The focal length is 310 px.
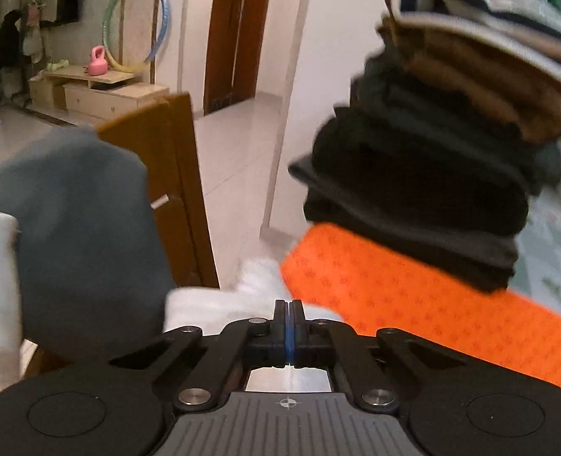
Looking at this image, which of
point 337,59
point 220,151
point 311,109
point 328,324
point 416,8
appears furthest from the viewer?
point 220,151

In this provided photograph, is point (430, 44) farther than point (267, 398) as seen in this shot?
Yes

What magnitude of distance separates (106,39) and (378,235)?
10.092ft

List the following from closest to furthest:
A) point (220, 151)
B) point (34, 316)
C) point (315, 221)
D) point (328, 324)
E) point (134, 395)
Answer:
point (134, 395), point (328, 324), point (34, 316), point (315, 221), point (220, 151)

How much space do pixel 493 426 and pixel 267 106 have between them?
128.09 inches

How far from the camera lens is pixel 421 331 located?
0.829 feet

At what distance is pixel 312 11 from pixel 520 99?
891 mm

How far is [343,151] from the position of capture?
1.049 feet

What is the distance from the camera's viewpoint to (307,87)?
3.325 ft

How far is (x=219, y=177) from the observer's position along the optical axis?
1879 millimetres

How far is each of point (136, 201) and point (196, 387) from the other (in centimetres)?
19.0

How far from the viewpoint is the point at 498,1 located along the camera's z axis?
17.7cm

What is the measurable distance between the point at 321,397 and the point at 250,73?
11.251ft

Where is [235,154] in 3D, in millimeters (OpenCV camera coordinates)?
(-314, -515, 2150)

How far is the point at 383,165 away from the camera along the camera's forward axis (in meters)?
0.305

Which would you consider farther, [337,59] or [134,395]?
[337,59]

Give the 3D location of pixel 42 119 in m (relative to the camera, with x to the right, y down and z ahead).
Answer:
(-2.439, -1.108, 2.395)

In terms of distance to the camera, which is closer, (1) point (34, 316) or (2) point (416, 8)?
(1) point (34, 316)

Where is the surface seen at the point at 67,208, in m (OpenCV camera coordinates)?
(-0.143, -0.013, 0.177)

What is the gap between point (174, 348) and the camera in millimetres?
81

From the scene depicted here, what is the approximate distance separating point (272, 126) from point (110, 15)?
1.892 m

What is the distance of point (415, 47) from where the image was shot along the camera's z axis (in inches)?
9.20

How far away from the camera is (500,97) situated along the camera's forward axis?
217mm
